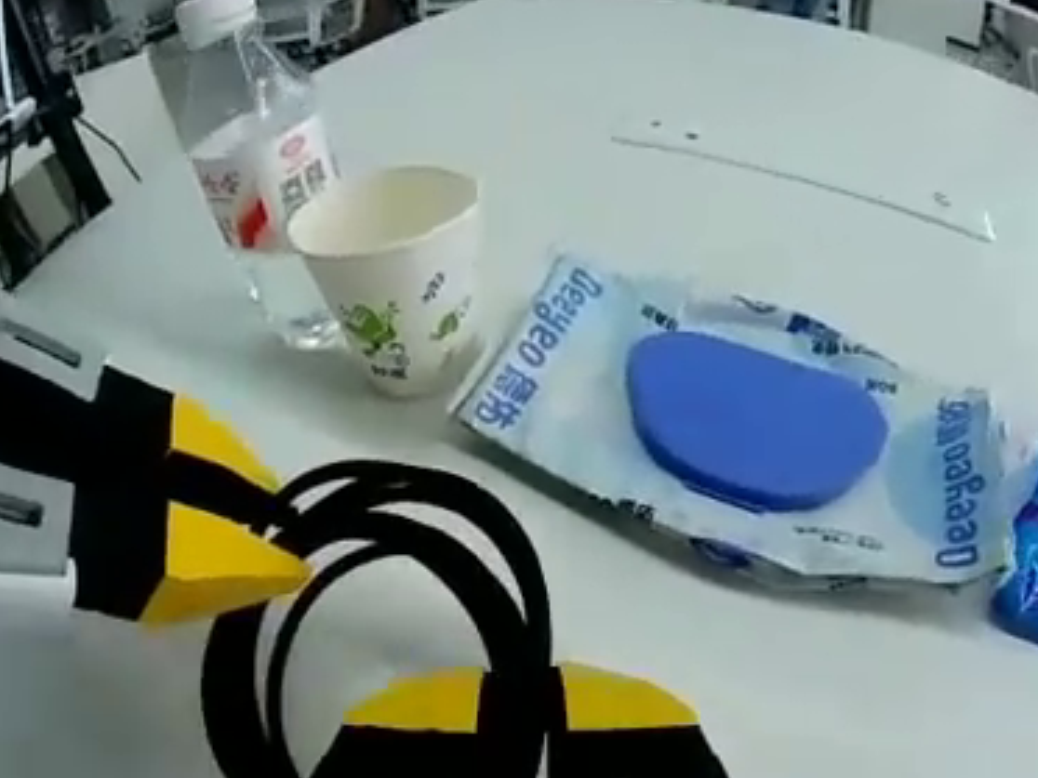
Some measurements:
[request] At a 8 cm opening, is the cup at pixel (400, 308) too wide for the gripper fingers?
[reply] No
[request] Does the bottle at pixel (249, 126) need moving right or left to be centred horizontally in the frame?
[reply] right
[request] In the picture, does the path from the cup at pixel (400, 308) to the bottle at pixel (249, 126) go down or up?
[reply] up
